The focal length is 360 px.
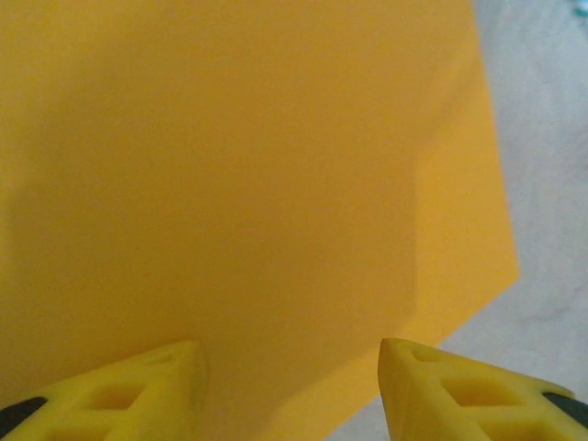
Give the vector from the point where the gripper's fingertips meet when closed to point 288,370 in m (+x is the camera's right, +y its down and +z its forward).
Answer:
(-0.001, 0.010, 0.017)

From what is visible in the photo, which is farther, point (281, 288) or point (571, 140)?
point (571, 140)

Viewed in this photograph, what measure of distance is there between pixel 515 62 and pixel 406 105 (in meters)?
0.07

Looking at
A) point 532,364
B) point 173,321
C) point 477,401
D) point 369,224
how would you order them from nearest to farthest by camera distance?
1. point 477,401
2. point 173,321
3. point 369,224
4. point 532,364

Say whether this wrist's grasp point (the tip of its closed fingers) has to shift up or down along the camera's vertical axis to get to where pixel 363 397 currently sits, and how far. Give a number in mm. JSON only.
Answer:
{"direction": "down", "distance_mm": 26}

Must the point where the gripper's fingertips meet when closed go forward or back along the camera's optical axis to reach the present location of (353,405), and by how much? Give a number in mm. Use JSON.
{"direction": "forward", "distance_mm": 30}

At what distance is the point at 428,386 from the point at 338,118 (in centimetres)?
8.0

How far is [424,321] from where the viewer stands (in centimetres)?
13.9

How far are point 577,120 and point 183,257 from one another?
8.48 inches

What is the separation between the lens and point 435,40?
13.4 cm

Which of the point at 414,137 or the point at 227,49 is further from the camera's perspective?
the point at 414,137

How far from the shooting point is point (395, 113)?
0.413 feet

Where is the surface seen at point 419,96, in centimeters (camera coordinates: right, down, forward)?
(4.8, -4.6, 13.1)

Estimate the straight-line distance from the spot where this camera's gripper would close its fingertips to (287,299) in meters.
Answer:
0.02

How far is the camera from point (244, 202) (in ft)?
0.33

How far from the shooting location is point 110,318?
84mm

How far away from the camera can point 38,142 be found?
76mm

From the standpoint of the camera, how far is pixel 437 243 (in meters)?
0.14

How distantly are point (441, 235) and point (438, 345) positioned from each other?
0.146 ft

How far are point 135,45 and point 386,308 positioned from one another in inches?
4.34

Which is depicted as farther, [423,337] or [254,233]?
[423,337]

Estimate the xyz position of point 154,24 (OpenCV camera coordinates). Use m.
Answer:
(-0.032, -0.047, 0.086)

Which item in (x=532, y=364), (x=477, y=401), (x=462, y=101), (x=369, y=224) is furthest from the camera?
(x=532, y=364)

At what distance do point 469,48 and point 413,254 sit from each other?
0.283 feet

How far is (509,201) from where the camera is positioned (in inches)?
6.42

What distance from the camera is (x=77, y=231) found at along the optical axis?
80mm

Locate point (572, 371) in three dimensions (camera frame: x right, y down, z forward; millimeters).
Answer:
(161, 85, 202)
